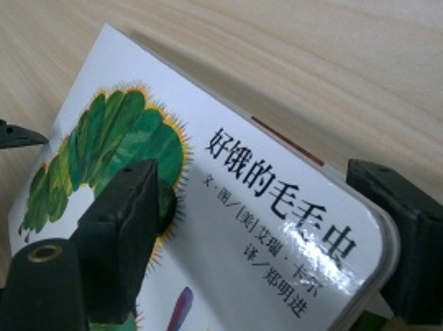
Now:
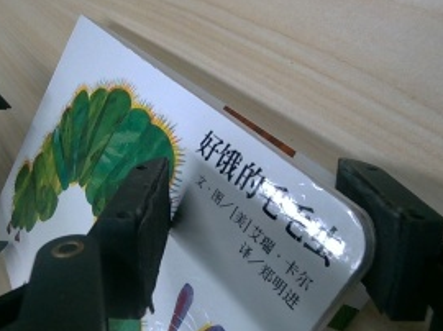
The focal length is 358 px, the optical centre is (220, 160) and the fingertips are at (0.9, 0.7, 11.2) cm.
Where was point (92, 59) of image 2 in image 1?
[112, 64]
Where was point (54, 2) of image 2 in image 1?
[76, 9]
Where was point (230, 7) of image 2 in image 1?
[256, 23]
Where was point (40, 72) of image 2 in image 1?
[60, 79]
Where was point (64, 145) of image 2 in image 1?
[79, 147]
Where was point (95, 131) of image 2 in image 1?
[109, 133]
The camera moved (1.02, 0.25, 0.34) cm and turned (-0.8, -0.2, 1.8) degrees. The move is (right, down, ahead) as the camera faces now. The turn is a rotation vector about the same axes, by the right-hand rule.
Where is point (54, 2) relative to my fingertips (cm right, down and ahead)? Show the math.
In image 1: (76, 9)
Lens distortion: small
With the camera's turn undone = (76, 9) rotated by (0.8, 0.2, -1.8) degrees = (72, 8)
Disparity in x = 72 - 54 = 18 px
Pixels from centre = 72 - 220 = -148 px
Depth = (focal length * move right - pixels from centre * move ahead) / disparity = (358 * 1.02 - (-148) * 0.34) / 18 = (365.16 - (-50.32)) / 18 = 415.48 / 18 = 23.1 cm
Right of the camera = (x - centre x) * depth / focal length = (54 - 220) * 23.1 / 358 = -10.7 cm
Down from the camera = (y - centre y) * depth / focal length = (2 - 160) * 23.1 / 358 = -10.2 cm
Offset = (right, down, depth) - fingertips = (-10.7, -10.2, 23.1) - (0.9, 0.7, 11.2) = (-11.6, -10.9, 11.9) cm
Is that point where the fingertips would close? no
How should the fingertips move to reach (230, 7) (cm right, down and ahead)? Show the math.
In image 1: (256, 23)
Lens distortion: small
With the camera's turn undone = (256, 23) rotated by (0.8, 0.2, -1.8) degrees = (253, 16)
Disparity in x = 253 - 230 = 23 px
Pixels from centre = 253 - 220 = 33 px
Depth = (focal length * move right - pixels from centre * move ahead) / disparity = (358 * 1.02 - 33 * 0.34) / 23 = (365.16 - 11.22) / 23 = 353.94 / 23 = 15.4 cm
Right of the camera = (x - centre x) * depth / focal length = (230 - 220) * 15.4 / 358 = 0.4 cm
Down from the camera = (y - centre y) * depth / focal length = (7 - 160) * 15.4 / 358 = -6.6 cm
Offset = (right, down, depth) - fingertips = (0.4, -6.6, 15.4) - (0.9, 0.7, 11.2) = (-0.5, -7.3, 4.2) cm
Is that point where the fingertips would close? no
